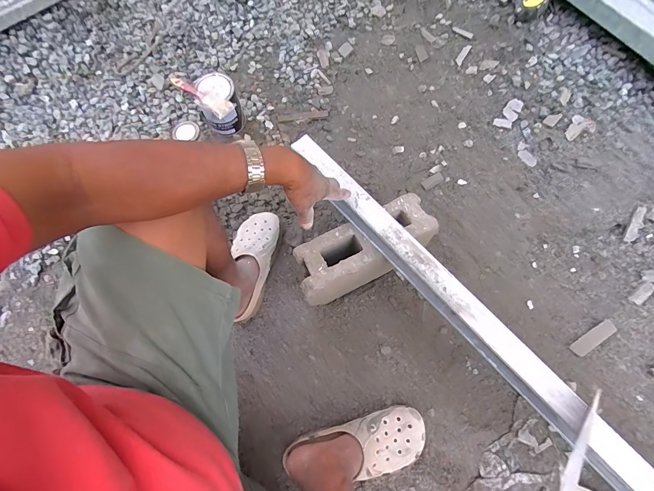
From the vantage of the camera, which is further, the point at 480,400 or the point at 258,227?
the point at 258,227

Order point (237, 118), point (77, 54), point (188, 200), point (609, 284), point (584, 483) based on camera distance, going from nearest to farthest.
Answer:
point (188, 200) → point (584, 483) → point (609, 284) → point (237, 118) → point (77, 54)

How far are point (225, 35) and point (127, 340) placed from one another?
107.4 cm

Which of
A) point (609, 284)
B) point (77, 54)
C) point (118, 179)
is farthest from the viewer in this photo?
point (77, 54)

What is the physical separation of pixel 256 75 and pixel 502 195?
807mm

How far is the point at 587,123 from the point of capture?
874 mm

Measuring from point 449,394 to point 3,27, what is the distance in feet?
6.010

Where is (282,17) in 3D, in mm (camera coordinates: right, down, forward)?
(-152, -778, 1141)

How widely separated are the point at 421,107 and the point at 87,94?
1.069 meters

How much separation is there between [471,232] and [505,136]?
299 millimetres

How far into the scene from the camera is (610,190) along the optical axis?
825 millimetres

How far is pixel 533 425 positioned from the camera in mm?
701

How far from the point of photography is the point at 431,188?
2.983ft

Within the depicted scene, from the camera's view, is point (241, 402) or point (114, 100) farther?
point (114, 100)

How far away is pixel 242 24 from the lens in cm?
111.1

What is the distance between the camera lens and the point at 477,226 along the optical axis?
33.38 inches

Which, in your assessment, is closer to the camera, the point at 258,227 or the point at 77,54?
the point at 258,227

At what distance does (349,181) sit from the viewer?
631mm

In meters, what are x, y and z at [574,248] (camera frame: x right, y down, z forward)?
(0.618, 0.007, 0.835)

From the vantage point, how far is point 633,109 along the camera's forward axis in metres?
0.865

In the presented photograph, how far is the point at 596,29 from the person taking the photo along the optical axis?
0.937m

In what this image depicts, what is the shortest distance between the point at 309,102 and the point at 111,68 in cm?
69.3

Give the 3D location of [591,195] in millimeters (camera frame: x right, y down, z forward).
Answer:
(659, -125, 832)
